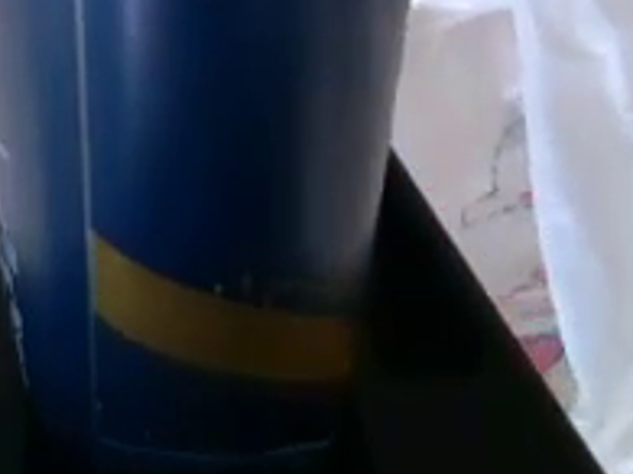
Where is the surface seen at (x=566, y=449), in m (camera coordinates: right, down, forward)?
(0.016, 0.014, 0.081)

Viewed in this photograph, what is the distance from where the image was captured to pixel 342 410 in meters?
0.081

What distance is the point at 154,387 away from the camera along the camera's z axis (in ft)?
0.237

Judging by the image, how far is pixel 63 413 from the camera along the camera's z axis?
74mm

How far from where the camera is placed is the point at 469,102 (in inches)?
22.73

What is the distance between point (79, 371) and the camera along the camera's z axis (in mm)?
72

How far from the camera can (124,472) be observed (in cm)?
7.6

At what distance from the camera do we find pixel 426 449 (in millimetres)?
78

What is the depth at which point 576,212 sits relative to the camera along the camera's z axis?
0.334 meters

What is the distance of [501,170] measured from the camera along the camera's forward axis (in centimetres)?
55.9
